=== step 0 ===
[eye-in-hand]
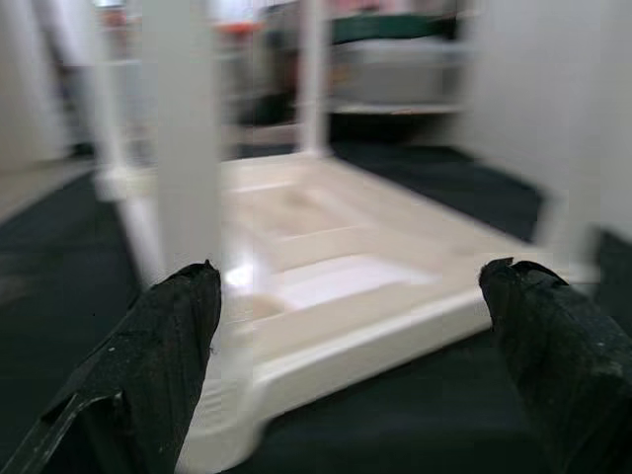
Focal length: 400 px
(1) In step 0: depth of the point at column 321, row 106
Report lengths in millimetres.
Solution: approximately 727 mm
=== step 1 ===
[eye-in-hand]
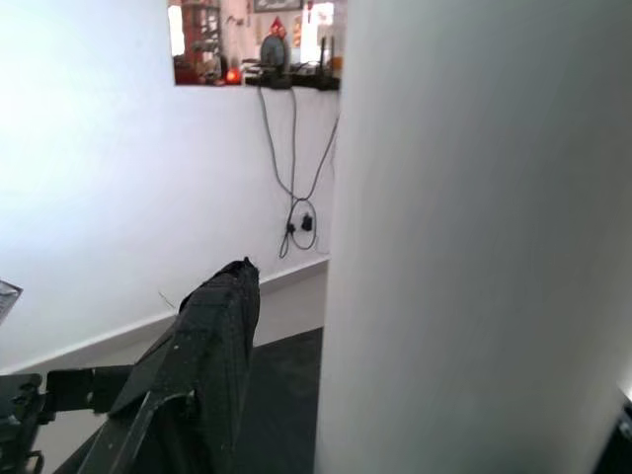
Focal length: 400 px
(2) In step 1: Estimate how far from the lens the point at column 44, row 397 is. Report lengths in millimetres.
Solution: approximately 252 mm
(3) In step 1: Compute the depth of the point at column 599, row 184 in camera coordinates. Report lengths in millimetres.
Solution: approximately 41 mm
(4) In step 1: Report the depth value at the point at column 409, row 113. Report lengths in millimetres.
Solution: approximately 43 mm
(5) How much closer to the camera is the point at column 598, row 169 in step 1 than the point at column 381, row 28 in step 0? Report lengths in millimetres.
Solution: 850 mm
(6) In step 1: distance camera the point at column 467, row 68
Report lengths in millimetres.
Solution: approximately 39 mm
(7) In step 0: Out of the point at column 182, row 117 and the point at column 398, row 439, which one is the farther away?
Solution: the point at column 398, row 439
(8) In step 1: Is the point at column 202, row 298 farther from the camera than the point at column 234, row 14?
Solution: no
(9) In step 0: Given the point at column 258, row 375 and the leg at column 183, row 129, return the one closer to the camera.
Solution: the leg at column 183, row 129
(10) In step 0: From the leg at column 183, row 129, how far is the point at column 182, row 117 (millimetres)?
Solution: approximately 5 mm
